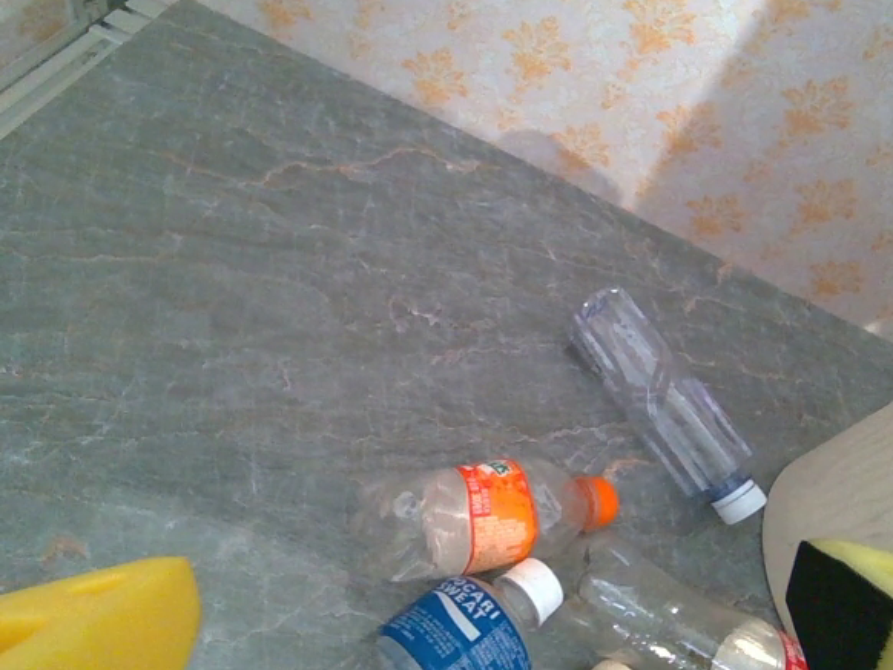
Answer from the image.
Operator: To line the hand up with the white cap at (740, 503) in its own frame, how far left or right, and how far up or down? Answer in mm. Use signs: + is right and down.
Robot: 164, 191
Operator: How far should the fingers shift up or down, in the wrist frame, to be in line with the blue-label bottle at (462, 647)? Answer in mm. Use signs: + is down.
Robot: 159
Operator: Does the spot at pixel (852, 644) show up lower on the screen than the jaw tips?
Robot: yes
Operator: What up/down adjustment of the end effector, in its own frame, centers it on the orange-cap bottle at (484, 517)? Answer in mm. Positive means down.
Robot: 138
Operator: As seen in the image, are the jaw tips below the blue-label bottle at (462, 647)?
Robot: no
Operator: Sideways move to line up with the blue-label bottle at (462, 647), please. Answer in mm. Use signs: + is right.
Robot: -12
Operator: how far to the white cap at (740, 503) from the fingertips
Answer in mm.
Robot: 351
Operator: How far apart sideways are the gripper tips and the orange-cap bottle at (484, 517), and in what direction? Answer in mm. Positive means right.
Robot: -3
